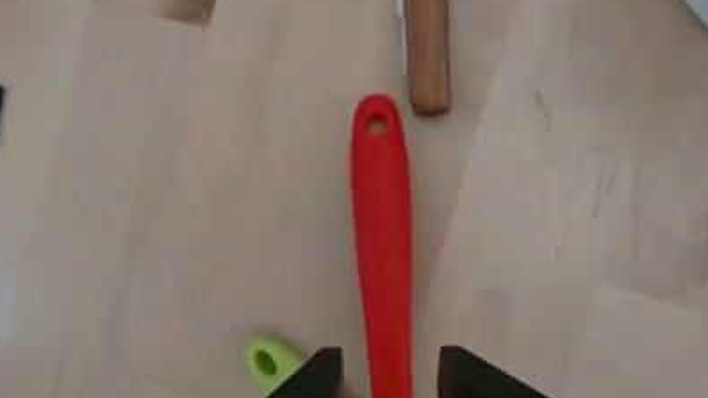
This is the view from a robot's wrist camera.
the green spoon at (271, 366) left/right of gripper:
left
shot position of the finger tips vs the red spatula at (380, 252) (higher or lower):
lower
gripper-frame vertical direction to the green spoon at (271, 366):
down
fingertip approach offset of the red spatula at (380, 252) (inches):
2.7
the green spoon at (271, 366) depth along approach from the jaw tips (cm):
6.8
